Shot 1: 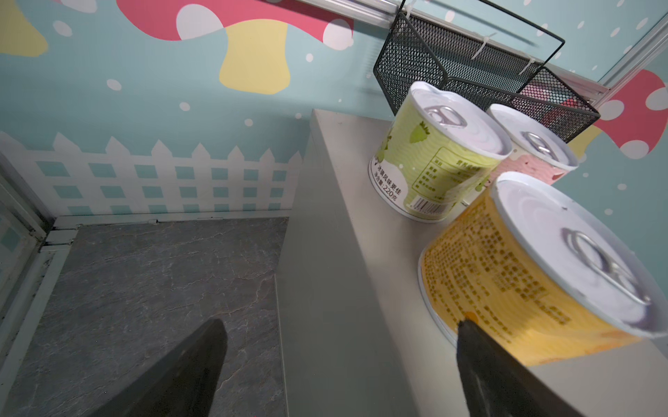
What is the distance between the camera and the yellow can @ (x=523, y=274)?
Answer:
3.6 inches.
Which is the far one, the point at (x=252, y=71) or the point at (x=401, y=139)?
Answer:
The point at (x=252, y=71).
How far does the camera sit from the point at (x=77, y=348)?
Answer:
12.7 inches.
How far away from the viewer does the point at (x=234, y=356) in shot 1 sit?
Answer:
14.6 inches.
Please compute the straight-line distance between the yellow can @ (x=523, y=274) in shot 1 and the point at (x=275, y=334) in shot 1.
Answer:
16.3 inches.
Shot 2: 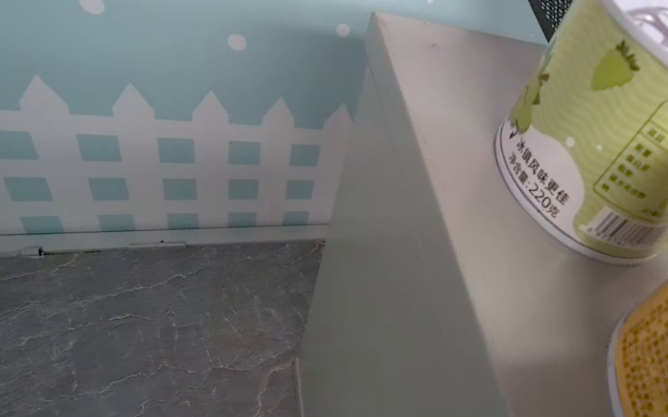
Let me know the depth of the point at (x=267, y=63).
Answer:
17.3 inches.
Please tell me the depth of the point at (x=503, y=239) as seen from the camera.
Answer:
5.2 inches.
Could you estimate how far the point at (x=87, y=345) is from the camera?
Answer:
18.1 inches.
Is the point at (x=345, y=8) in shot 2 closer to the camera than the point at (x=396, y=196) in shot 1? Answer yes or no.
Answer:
No.
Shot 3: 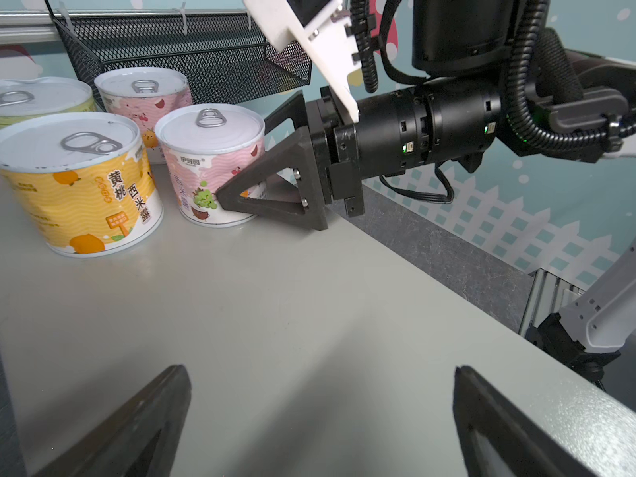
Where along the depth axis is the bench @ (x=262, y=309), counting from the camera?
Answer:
6.4 inches.
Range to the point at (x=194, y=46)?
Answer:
19.2 inches.
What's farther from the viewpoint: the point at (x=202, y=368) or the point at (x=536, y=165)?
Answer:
The point at (x=536, y=165).
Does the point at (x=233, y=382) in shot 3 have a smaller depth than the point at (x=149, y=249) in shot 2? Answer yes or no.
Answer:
Yes.
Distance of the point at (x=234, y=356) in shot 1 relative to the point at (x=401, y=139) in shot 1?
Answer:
15.9 inches.
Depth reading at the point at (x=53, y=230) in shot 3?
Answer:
6.4 inches.
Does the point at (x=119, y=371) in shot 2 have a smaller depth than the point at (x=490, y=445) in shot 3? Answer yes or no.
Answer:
No.
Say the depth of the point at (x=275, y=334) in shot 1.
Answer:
16.1 inches.
